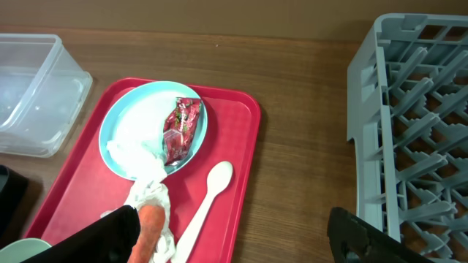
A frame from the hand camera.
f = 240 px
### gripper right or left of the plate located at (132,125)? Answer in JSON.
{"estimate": "right"}

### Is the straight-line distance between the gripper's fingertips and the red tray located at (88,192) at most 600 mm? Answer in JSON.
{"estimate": true}

